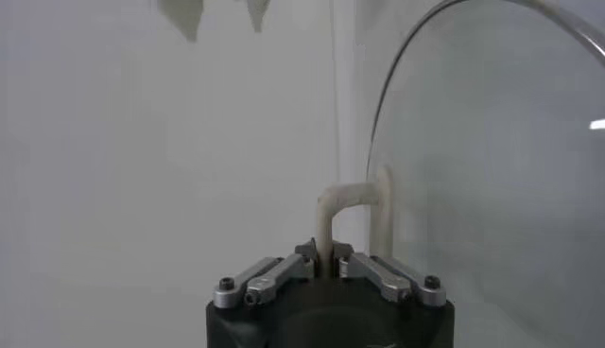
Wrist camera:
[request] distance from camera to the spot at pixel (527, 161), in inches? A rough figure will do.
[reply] about 6 in
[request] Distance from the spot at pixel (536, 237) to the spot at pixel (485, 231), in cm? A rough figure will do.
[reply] about 4 cm
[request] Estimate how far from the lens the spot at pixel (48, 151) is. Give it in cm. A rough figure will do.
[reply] about 51 cm
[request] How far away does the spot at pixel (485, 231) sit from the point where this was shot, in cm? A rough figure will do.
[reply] about 18 cm
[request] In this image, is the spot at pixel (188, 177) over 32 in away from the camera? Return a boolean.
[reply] false
